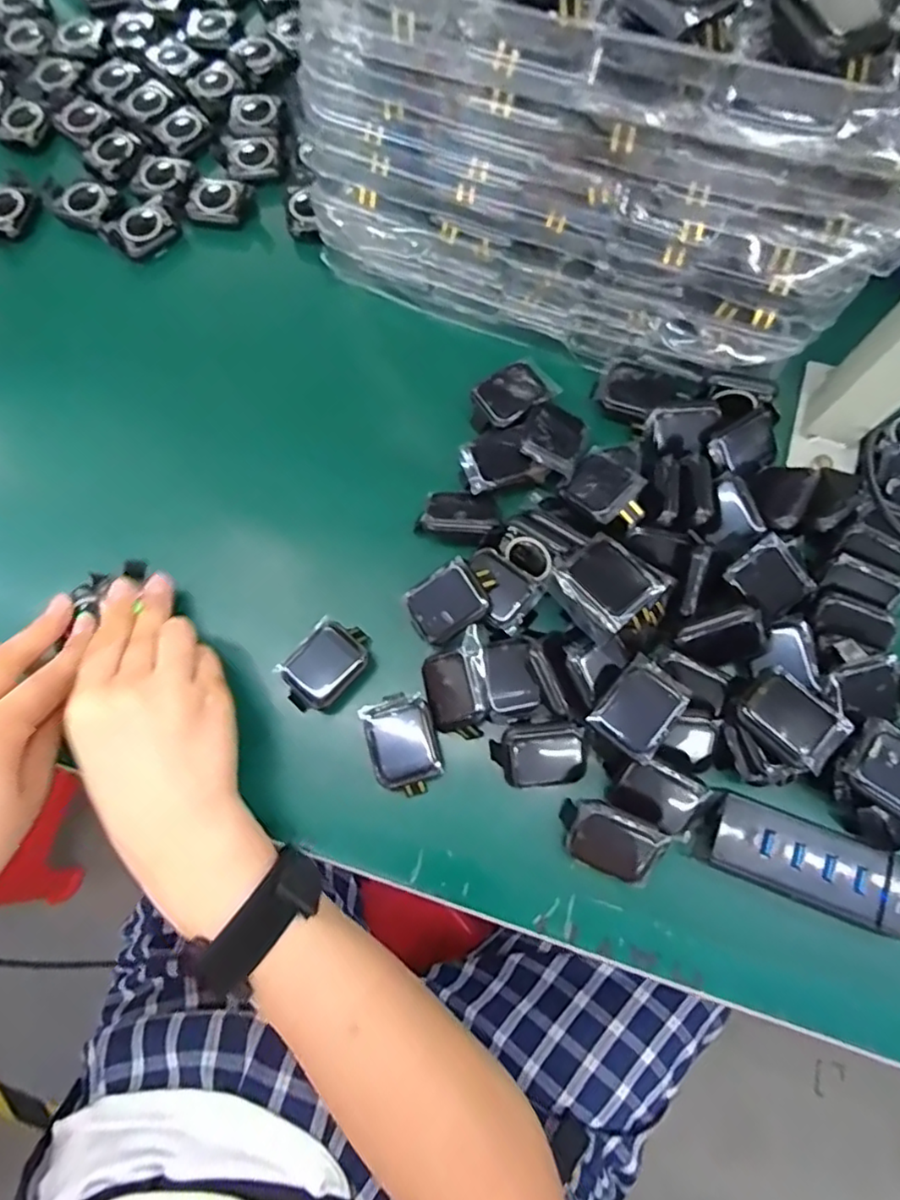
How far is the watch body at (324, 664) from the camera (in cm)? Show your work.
Opposite edges: (358, 628), (291, 701)
True size ≈ 5.6 cm
Apparent size = √((358 - 291)² + (701 - 628)²) = 99 px
Focal length ≈ 620 px
Depth = focal length × true size / apparent size = 620 × 5.6 / 99 = 35.1 cm
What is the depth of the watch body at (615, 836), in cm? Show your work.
Opposite edges: (560, 809), (656, 859)
True size ≈ 5.5 cm
Apparent size = √((656 - 560)² + (859 - 809)²) = 108 px
Depth = focal length × true size / apparent size = 620 × 5.5 / 108 = 31.6 cm
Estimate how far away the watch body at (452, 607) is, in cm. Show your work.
Opposite edges: (413, 625), (478, 582)
True size ≈ 4.3 cm
Apparent size = √((478 - 413)² + (625 - 582)²) = 78 px
Depth = focal length × true size / apparent size = 620 × 4.3 / 78 = 34.2 cm
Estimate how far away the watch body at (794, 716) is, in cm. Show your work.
Opposite edges: (747, 688), (833, 753)
True size ≈ 5.3 cm
Apparent size = √((833 - 747)² + (753 - 688)²) = 108 px
Depth = focal length × true size / apparent size = 620 × 5.3 / 108 = 30.4 cm
